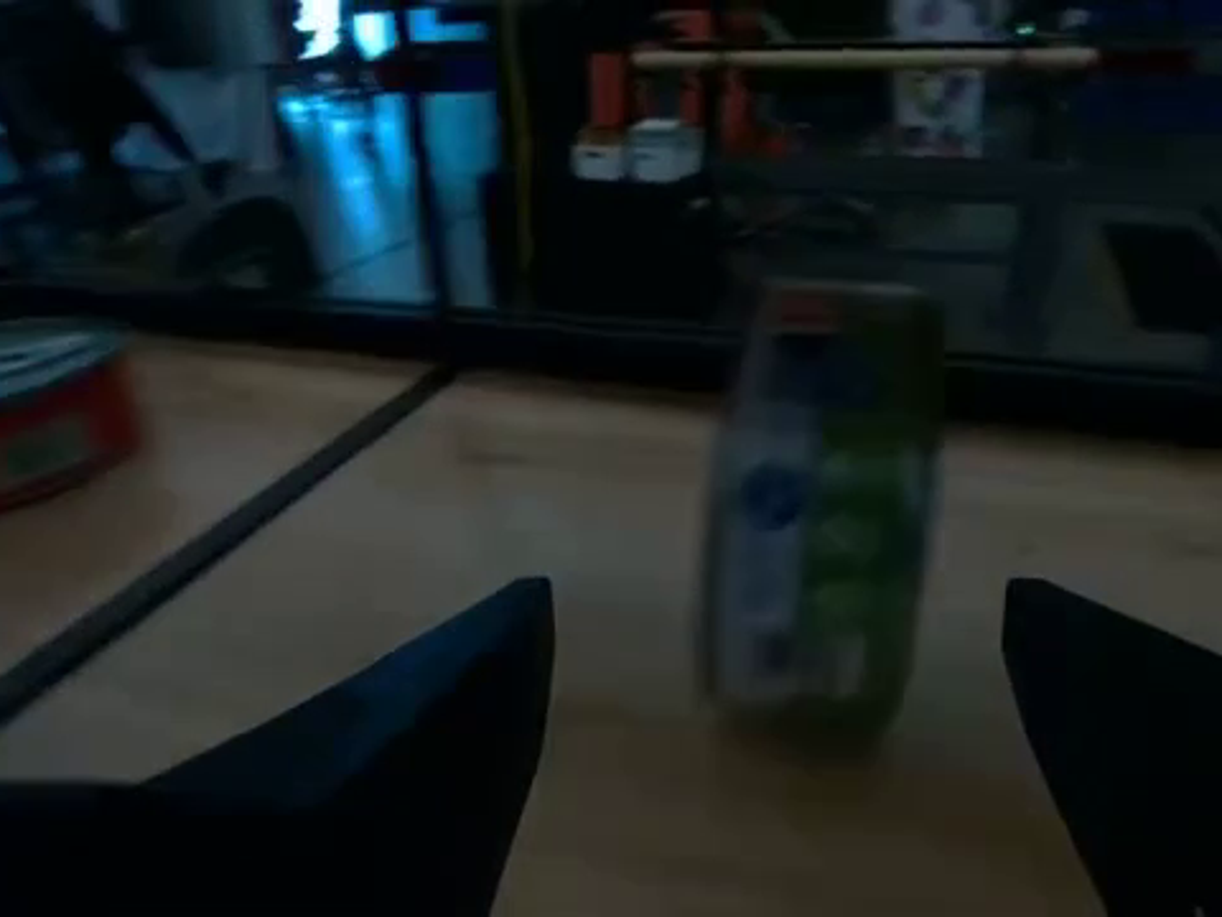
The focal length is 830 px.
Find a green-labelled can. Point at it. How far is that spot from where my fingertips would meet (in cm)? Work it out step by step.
Where the fingertips would meet: at (786, 604), depth ~ 10.9 cm
Green-labelled can: at (815, 510), depth ~ 12.2 cm
Ahead = object depth - fingertip depth = 12.2 - 10.9 = 1.3 cm
Right of the fingertips ~ 0.6 cm
Down from the fingertips ~ -1.1 cm
Total distance = sqrt(ahead**2 + right**2 + down**2) = sqrt(1.3**2 + 0.6**2 + (-1.1)**2) = 1.8 cm
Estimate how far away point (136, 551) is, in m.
0.226
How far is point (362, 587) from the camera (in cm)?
21.0
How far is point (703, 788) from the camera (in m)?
0.154
